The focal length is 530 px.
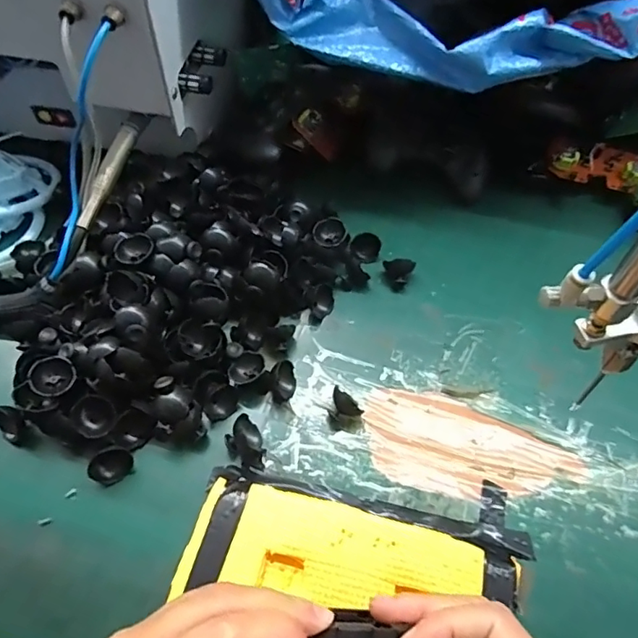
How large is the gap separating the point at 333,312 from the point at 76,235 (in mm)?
204

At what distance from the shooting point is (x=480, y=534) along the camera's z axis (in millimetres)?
338

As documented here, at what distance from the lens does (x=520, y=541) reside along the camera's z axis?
33.9cm

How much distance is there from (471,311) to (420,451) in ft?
0.43

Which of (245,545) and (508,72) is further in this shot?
(508,72)

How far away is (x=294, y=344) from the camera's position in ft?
1.35

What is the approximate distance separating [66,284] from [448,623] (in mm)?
337

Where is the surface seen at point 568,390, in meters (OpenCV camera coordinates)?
(0.188, 0.054, 0.400)

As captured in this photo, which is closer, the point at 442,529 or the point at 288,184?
the point at 442,529

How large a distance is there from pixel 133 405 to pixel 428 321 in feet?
0.76

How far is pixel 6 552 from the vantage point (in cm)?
32.8

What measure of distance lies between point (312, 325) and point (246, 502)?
15.0 centimetres

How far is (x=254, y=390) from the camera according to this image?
392 millimetres

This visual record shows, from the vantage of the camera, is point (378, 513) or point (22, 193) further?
point (22, 193)

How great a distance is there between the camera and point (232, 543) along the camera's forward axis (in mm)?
315

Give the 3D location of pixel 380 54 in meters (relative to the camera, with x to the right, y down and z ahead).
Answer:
(0.047, -0.202, 0.405)

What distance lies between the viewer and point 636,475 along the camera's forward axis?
0.36 m

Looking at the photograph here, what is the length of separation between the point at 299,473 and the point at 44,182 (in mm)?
354

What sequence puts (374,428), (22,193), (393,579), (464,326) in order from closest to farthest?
(393,579), (374,428), (464,326), (22,193)

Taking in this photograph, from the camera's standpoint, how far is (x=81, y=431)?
34.2cm

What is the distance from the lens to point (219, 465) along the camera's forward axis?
35.9 cm

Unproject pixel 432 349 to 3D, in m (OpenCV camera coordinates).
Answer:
(0.088, 0.024, 0.414)

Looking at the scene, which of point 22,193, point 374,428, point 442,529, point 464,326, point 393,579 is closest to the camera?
point 393,579
